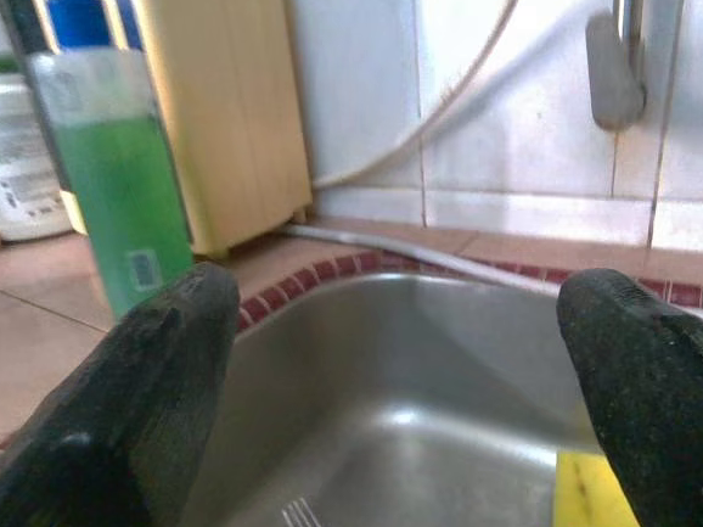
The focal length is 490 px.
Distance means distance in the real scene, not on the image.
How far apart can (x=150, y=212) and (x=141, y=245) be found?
2.1 cm

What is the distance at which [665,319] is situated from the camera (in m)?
0.074

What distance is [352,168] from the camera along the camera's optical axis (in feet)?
1.561

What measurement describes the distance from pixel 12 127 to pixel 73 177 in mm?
314

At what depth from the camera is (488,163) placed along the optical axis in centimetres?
40.6

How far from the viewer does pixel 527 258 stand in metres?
0.366

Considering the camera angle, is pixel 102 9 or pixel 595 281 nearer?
pixel 595 281

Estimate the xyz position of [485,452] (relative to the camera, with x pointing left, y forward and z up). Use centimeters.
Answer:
(-10.3, 37.5, -14.5)

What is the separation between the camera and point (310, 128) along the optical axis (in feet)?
1.612

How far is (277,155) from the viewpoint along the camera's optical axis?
0.440 metres

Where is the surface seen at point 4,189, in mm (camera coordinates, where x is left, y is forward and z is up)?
(376, 534, 80)

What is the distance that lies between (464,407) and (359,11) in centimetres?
34.5

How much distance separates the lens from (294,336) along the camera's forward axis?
368 mm

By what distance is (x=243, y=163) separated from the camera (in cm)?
40.4

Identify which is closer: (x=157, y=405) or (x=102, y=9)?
(x=157, y=405)

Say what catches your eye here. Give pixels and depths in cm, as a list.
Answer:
- sponge (592, 506): 30.4 cm

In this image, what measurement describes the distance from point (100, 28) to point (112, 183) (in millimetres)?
85

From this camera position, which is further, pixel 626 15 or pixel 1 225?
pixel 1 225
